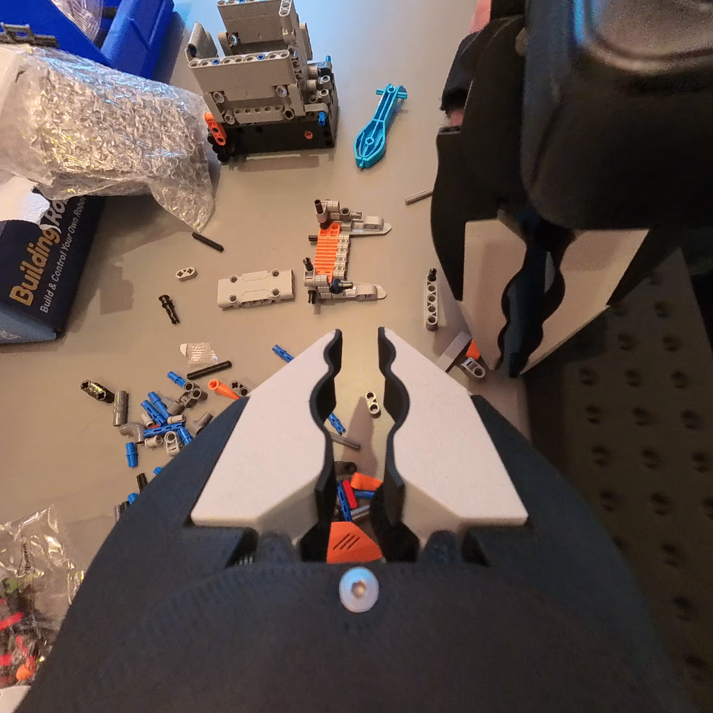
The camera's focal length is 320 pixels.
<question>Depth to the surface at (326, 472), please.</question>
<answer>Around 7.1 centimeters.</answer>
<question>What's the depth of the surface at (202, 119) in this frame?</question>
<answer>Around 27.6 centimeters.</answer>
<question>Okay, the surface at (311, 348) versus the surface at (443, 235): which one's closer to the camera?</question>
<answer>The surface at (311, 348).</answer>
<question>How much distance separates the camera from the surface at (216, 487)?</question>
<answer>Around 6.8 centimeters.</answer>
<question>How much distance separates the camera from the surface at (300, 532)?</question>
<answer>Around 7.1 centimeters.</answer>
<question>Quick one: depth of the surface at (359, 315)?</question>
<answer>Around 23.1 centimeters.</answer>
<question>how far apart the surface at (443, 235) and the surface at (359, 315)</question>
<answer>Around 10.2 centimeters.</answer>
